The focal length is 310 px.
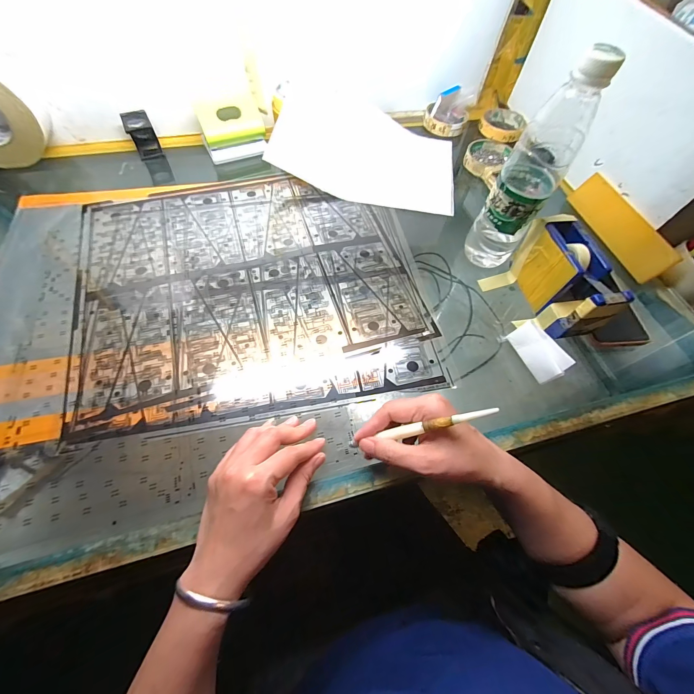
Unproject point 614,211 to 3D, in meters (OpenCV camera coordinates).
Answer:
(0.413, -0.210, 0.481)

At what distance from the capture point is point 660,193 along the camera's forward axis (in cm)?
42.3

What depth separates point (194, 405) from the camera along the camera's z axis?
323mm

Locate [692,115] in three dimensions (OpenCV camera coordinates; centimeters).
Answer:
(41.0, -27.6, 37.0)

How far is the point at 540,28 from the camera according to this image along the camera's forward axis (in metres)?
0.559

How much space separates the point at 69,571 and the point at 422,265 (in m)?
0.651

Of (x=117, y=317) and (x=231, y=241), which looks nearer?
(x=117, y=317)

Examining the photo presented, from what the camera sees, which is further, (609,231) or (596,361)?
(596,361)

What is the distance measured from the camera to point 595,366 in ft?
1.876

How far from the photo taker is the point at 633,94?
0.431 m

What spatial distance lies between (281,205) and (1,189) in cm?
49.1

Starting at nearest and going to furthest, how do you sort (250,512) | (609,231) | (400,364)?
(250,512) → (400,364) → (609,231)

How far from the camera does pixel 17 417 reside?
1.015 ft

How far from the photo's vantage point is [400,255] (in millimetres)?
445

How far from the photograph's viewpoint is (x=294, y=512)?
0.261m

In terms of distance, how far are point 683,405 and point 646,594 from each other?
1.067 metres

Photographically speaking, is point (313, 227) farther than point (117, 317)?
Yes

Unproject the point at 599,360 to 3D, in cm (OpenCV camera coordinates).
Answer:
(46.4, 2.5, 57.2)

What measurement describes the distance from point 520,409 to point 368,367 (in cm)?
33.0

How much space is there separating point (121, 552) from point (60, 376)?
0.195m

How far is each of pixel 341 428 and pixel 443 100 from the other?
2.136 ft

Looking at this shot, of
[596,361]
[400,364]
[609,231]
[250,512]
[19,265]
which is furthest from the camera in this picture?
[596,361]

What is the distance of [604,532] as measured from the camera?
10.80 inches
